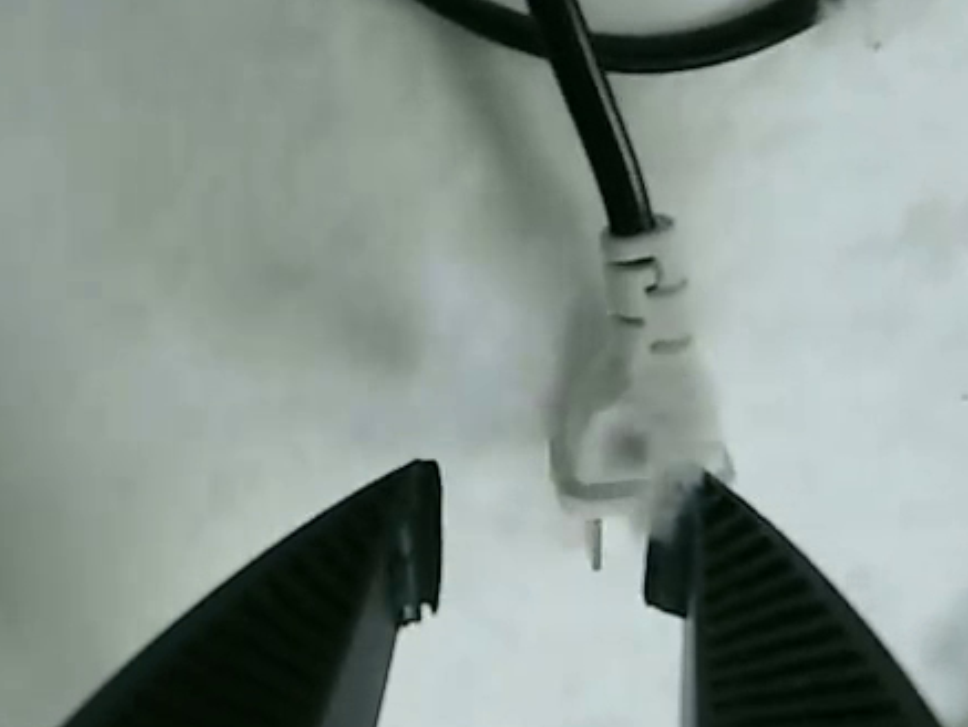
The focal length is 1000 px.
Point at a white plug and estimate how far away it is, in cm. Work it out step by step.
Position in the image: (636, 431)
Opposite edges: (564, 407), (704, 376)
Size in the image = sqrt((704 - 564)**2 + (407 - 376)**2) = 143 px
Physical size ~ 2.0 cm
Depth = focal length * physical size / size in the image = 1000 * 2.0 / 143 = 14.0 cm
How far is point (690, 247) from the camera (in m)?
0.133
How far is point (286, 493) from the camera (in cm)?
14.1
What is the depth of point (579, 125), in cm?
11.5
